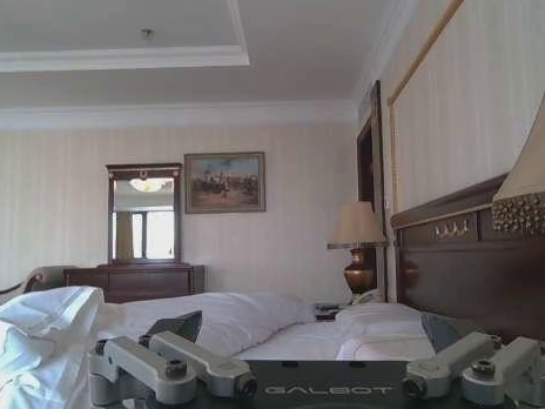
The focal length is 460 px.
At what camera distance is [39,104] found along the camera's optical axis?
14.384ft

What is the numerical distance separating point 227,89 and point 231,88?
0.054 metres

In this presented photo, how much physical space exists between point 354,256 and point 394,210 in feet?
1.471

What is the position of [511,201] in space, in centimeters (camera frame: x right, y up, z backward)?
(31.6, 0.4, -59.5)

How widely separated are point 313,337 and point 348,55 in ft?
7.494

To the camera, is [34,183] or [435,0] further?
[34,183]

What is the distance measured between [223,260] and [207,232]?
310 millimetres

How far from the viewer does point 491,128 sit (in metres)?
1.485

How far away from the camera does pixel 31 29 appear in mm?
3248

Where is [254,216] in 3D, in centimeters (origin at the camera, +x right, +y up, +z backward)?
(-16.5, -12.0, -439.5)

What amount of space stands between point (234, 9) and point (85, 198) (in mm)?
2505

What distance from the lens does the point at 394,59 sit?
113.70 inches

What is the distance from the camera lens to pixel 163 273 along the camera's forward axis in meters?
3.928

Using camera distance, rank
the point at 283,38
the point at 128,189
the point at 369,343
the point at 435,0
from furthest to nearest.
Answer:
the point at 128,189, the point at 283,38, the point at 435,0, the point at 369,343

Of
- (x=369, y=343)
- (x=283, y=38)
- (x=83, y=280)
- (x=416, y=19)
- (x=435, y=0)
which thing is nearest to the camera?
(x=369, y=343)

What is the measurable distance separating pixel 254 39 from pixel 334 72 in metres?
0.856

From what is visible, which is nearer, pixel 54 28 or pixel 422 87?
pixel 422 87

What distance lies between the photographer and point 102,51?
11.779ft

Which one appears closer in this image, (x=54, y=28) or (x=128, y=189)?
(x=54, y=28)

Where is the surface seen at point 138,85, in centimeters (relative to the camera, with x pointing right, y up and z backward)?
(-113.8, 101.4, -398.8)

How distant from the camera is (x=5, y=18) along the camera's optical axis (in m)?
3.079

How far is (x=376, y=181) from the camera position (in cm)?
338.6

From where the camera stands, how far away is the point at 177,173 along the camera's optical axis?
14.514ft
